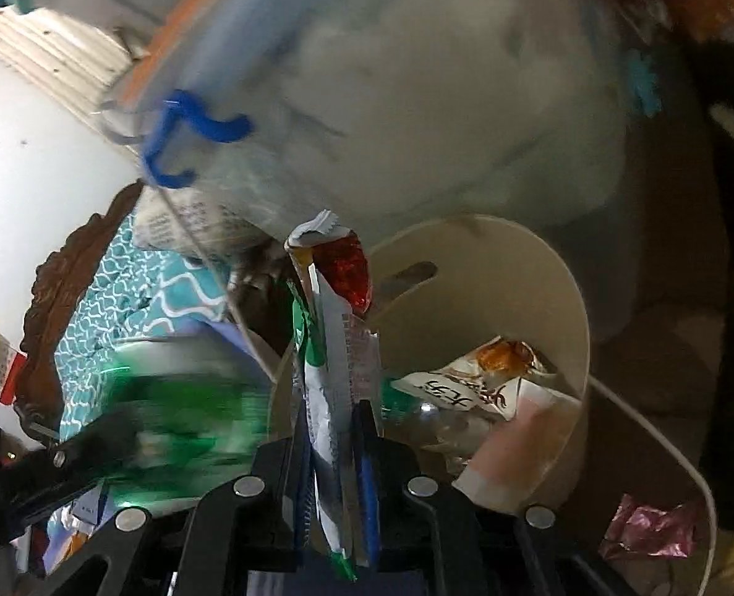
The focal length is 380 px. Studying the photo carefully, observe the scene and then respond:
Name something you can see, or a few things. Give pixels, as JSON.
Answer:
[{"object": "pink wrapper", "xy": [652, 527]}]

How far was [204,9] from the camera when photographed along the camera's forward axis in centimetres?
15.4

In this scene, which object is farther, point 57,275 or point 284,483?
point 57,275

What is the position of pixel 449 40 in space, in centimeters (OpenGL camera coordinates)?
(3.9, 11.6, -14.1)

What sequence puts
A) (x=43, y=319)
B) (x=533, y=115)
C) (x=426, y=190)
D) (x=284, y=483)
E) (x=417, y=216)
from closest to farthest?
(x=284, y=483) < (x=533, y=115) < (x=426, y=190) < (x=417, y=216) < (x=43, y=319)

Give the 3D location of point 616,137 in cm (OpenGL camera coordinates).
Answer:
(16.6, 10.7, -19.5)

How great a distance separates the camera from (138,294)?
42.20 inches

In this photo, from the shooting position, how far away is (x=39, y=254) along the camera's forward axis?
1675 millimetres

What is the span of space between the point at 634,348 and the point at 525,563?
0.337m

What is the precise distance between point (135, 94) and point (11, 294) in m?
2.381

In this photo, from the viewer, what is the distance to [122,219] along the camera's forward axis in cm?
197.5

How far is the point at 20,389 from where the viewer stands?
1566mm

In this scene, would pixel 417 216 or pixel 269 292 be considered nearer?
pixel 417 216

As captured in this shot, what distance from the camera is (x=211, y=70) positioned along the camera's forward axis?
16.7 cm

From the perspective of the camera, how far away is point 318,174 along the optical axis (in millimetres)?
268

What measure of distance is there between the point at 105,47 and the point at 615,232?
1.800 m

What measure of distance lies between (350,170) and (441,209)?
0.218ft

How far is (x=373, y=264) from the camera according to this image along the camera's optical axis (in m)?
0.304
